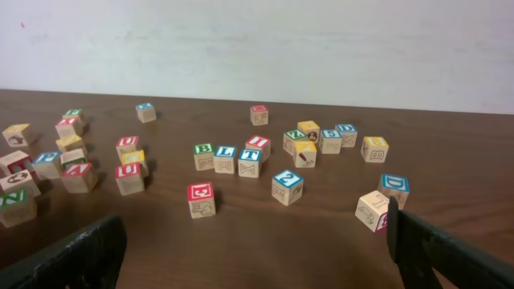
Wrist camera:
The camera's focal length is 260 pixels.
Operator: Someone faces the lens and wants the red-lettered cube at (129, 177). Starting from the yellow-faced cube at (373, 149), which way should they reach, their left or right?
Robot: right
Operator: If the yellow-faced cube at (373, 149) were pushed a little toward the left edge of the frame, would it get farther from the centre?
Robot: no
